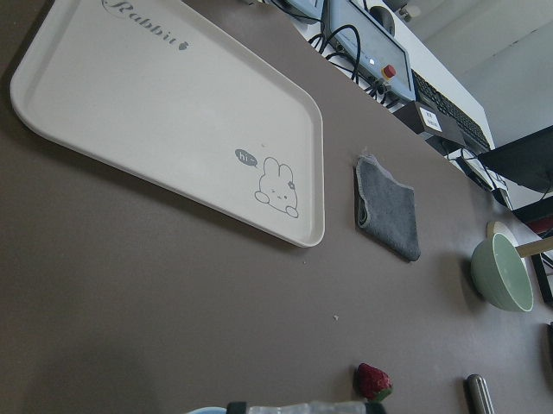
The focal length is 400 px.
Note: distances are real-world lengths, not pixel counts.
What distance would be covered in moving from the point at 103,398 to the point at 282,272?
0.190m

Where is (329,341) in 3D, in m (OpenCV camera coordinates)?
(0.052, 0.132, 0.398)

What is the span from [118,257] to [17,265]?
0.206ft

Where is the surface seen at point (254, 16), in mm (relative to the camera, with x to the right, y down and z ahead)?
(-29, -253, 527)

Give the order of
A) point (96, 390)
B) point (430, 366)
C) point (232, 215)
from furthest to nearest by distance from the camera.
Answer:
1. point (430, 366)
2. point (232, 215)
3. point (96, 390)

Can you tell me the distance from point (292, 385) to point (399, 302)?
21.4 cm

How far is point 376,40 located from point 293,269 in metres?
0.744

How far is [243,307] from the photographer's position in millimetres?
344

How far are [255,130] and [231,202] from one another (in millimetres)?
103

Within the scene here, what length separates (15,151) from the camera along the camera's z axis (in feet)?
0.879

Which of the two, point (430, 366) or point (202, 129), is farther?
point (430, 366)

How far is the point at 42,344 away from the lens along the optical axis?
23.8 cm

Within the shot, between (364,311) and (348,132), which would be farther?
(348,132)

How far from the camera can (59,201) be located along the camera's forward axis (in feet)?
0.902

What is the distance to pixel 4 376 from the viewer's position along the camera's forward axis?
0.220m

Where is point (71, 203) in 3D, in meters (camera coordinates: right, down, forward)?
(-0.143, -0.004, 0.280)

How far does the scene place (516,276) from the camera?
703 millimetres

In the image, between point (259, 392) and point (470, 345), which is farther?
point (470, 345)

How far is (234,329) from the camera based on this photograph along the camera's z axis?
33.0cm

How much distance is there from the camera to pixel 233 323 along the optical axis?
332mm

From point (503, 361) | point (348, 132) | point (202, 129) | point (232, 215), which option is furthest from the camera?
point (503, 361)

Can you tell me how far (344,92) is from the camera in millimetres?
615

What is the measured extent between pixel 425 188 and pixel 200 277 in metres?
0.486
